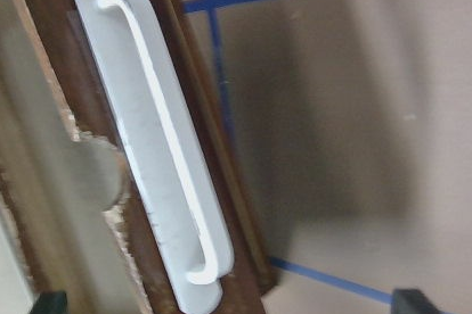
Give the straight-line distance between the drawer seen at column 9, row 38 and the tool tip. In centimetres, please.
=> 27.8 centimetres
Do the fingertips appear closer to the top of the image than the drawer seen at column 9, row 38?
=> no
